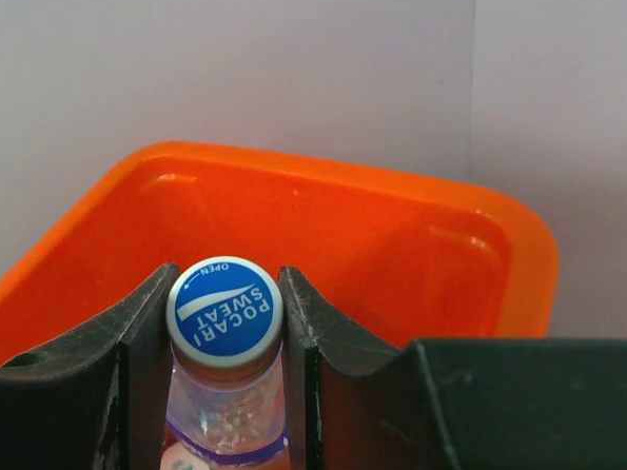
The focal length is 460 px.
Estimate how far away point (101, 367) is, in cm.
7.2
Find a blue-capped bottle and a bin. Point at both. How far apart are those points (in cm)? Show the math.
Blue-capped bottle: at (223, 302), depth ≈ 11.3 cm
Bin: at (426, 253), depth ≈ 28.1 cm
Offset in the image plane ≈ 11.5 cm
Depth offset = 28.1 - 11.3 = 16.8 cm
Straight-line distance = √(offset in the image plane² + depth offset²) = √(11.5² + 16.8²) = 20.4 cm
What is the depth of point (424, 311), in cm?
30.9
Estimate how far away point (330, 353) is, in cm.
7.6
